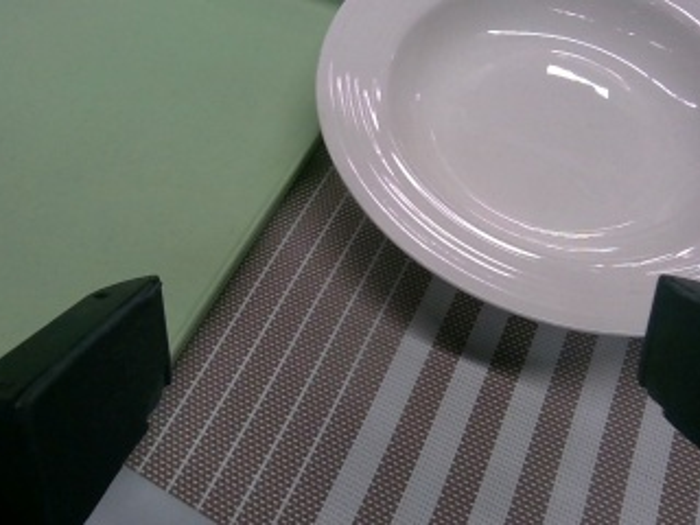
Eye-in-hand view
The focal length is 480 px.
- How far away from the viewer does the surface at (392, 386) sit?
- 7.0 inches
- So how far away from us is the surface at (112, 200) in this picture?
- 8.4 inches
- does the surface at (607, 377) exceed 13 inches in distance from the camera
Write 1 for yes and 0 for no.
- 0
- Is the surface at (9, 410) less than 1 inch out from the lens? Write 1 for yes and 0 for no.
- 0
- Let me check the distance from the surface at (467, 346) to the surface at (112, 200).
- 6.5 inches
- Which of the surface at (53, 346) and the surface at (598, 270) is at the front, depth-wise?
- the surface at (53, 346)
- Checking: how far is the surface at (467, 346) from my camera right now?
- 7.2 inches
